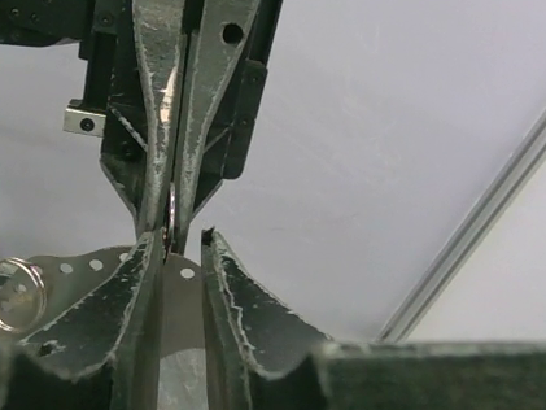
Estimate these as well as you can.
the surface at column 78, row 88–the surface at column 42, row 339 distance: 25.7 inches
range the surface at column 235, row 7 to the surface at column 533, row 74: 30.8 inches
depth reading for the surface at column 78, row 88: 26.4 inches
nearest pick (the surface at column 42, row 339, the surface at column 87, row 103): the surface at column 42, row 339
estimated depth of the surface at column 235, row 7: 7.5 inches
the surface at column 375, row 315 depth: 41.6 inches
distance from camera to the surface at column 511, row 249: 36.5 inches
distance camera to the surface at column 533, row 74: 33.9 inches
